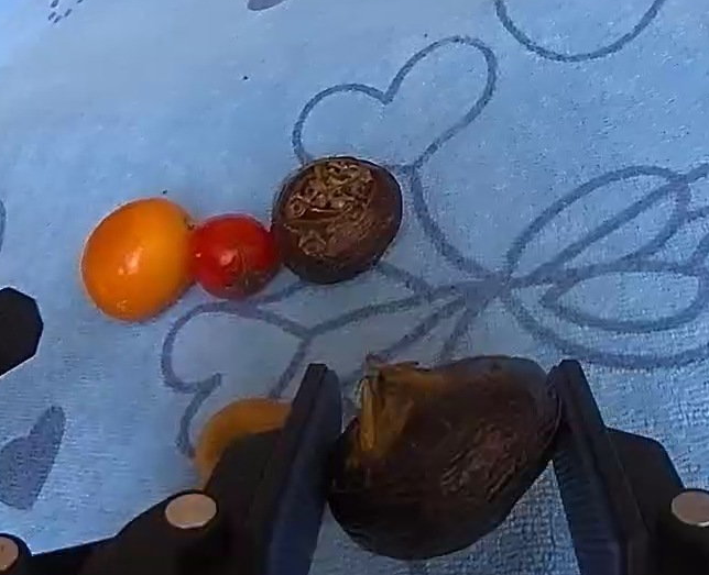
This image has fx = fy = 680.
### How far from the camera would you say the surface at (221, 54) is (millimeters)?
Around 305 millimeters.

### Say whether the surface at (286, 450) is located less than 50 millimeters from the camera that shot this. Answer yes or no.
No.

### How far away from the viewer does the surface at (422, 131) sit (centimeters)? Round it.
Around 22 centimeters.

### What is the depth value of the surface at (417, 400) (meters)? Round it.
Around 0.10 meters.

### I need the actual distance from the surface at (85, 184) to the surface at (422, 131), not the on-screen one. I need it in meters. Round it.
Around 0.16 meters.

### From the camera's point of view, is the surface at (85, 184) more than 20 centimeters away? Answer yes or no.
Yes.

